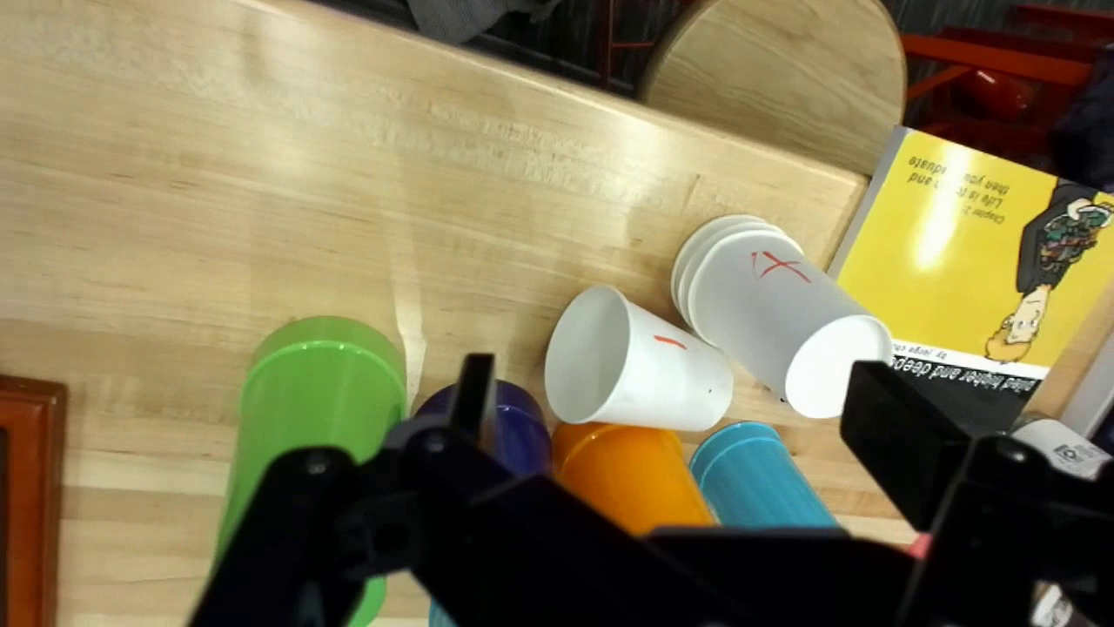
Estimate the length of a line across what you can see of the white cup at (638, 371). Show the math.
Physical size ≈ 6.6 cm
Edge pixels: (635, 425), (643, 309)
Size in pixels = √((643 − 635)² + (425 − 309)²) = 116 px
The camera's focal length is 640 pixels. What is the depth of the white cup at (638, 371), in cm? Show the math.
Depth = focal length × physical size / size in pixels = 640 × 6.6 / 116 = 36.4 cm
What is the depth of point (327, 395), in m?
0.299
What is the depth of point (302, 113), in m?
0.299
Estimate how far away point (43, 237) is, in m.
0.299
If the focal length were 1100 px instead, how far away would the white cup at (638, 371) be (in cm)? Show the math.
Depth = focal length × physical size / size in pixels = 1100 × 6.6 / 116 = 62.6 cm
